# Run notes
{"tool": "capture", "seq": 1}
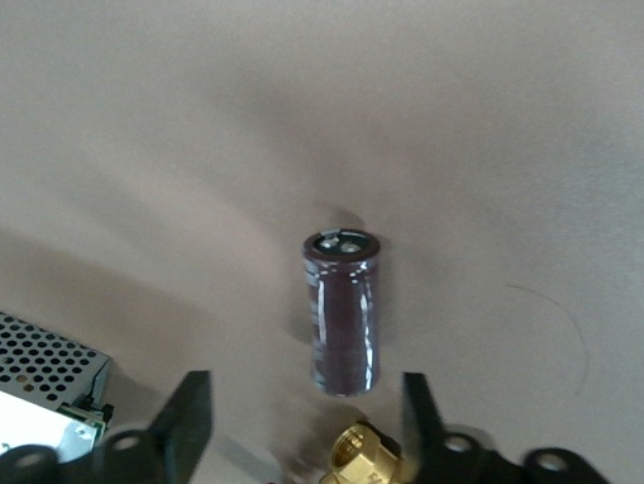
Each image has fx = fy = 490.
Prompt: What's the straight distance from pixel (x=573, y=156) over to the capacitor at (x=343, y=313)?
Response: About 10.3 cm, straight-line.

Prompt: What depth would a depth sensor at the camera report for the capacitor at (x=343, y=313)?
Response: Depth: 18.3 cm.

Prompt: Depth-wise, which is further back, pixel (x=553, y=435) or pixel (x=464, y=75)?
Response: Pixel (x=553, y=435) is further.

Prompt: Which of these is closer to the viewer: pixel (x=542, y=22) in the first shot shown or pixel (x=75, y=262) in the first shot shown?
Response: Closer: pixel (x=542, y=22) in the first shot shown

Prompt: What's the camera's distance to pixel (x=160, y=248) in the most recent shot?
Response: Approximately 21.3 cm.

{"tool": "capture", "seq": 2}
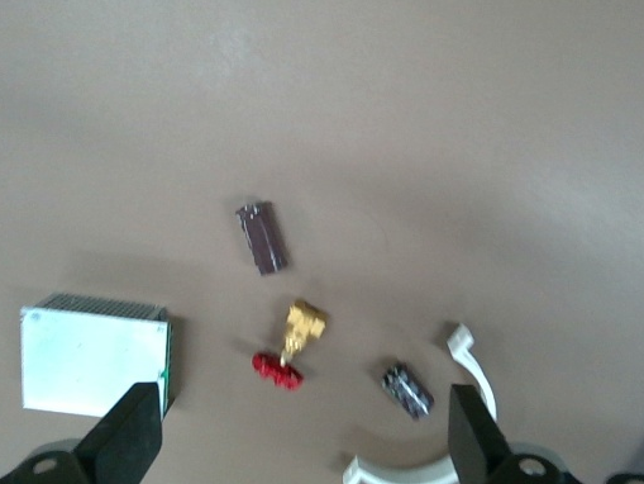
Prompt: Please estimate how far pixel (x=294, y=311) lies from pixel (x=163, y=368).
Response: They're about 12.7 cm apart.

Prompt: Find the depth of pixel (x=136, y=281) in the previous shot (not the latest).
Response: Estimated at 22.2 cm.

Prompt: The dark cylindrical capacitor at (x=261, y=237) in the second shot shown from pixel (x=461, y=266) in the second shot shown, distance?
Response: ~18.7 cm

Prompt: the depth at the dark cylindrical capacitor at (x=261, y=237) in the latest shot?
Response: It's about 43.2 cm away.

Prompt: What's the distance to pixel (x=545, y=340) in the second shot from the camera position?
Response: Roughly 47.4 cm.

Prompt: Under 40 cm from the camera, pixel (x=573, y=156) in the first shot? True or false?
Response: True

